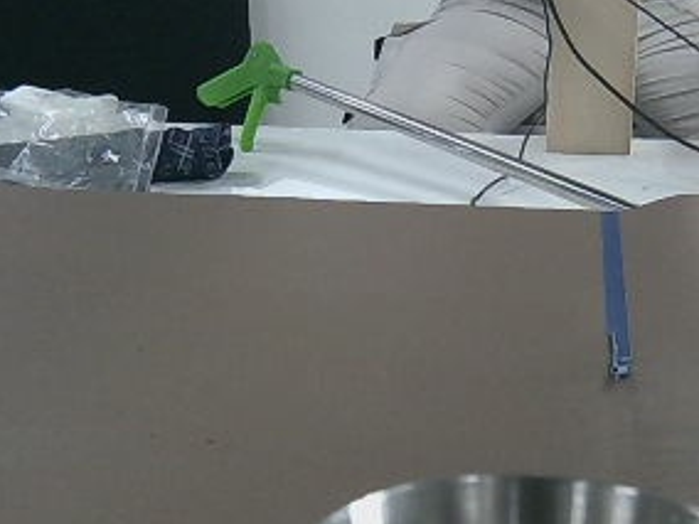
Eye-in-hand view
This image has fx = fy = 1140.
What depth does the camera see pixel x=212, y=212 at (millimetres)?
684 millimetres
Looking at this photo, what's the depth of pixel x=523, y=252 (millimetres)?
600 millimetres
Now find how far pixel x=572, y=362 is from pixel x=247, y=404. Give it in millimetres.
134 millimetres
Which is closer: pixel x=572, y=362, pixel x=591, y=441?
pixel x=591, y=441
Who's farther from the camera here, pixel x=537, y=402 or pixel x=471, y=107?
pixel x=471, y=107
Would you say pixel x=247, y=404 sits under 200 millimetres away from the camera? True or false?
false
